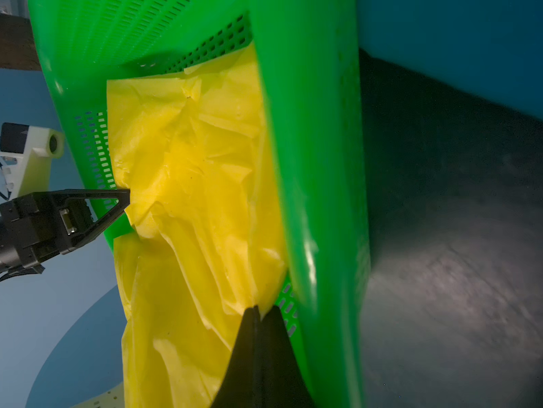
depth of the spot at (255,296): 8.9 centimetres
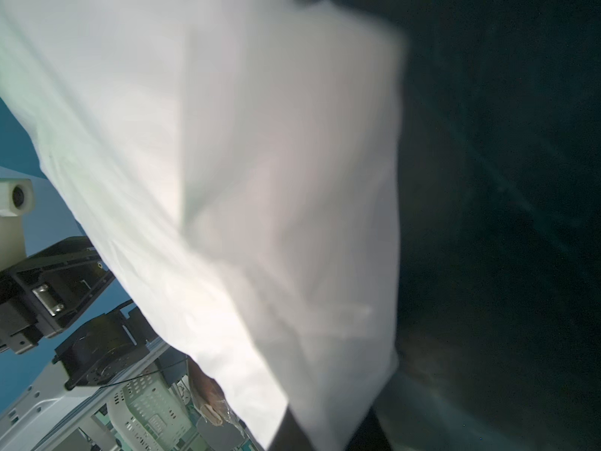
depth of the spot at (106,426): 76.0 centimetres
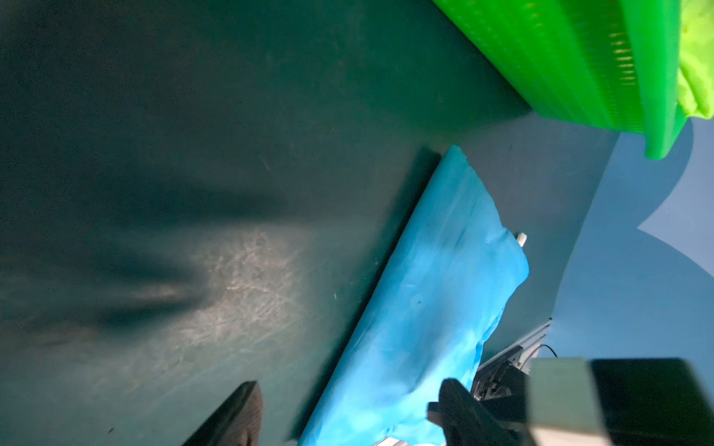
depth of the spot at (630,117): 16.4 centimetres
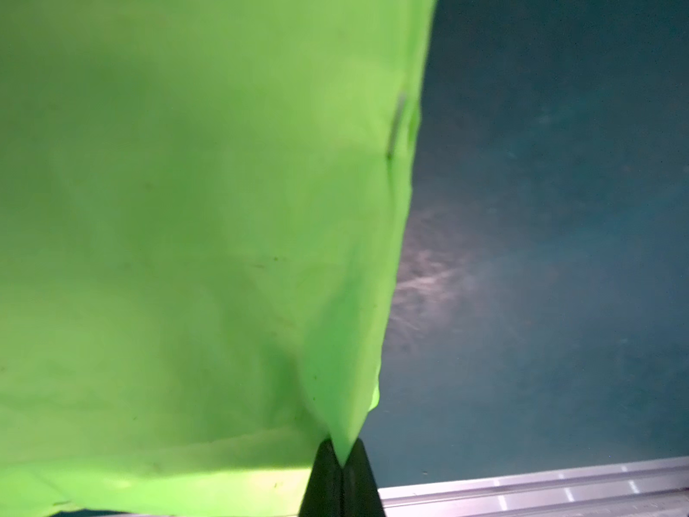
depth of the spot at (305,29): 7.1 centimetres
